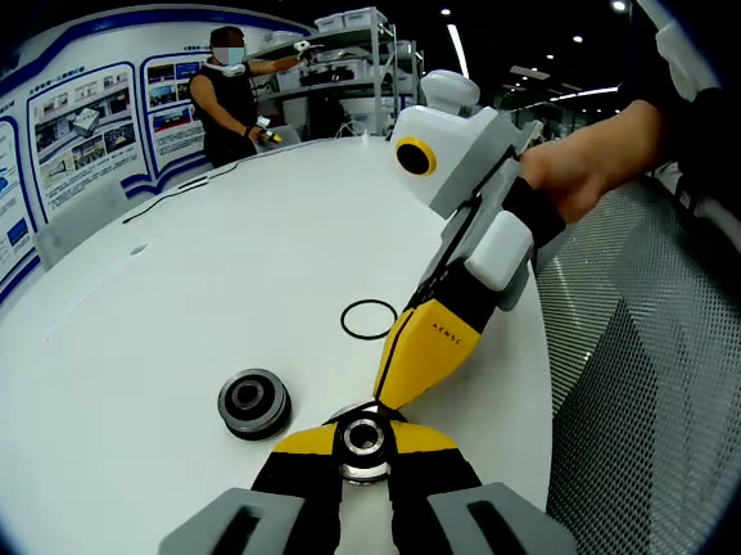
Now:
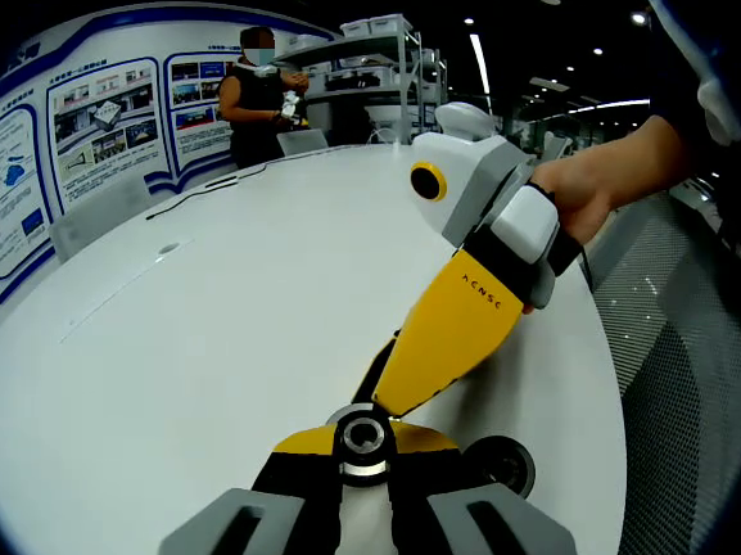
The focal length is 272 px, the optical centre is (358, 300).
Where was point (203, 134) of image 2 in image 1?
[181, 134]
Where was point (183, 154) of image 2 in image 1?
[161, 156]
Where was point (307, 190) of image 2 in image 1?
[267, 187]
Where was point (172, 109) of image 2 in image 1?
[149, 112]
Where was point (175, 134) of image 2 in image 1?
[152, 136]
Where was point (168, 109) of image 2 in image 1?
[145, 112]
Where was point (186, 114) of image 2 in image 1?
[163, 116]
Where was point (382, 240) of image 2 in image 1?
[319, 230]
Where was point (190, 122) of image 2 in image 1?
[168, 124]
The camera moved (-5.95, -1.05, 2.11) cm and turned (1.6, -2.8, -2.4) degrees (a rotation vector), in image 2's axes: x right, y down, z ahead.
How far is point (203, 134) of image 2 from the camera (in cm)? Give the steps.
Same point in image 1: (181, 134)
Lens distortion: too large to triangulate
Depth ≈ 169.1 cm
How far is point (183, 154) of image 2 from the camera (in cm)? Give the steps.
Same point in image 1: (161, 156)
Lens distortion: too large to triangulate
Depth ≈ 161.7 cm
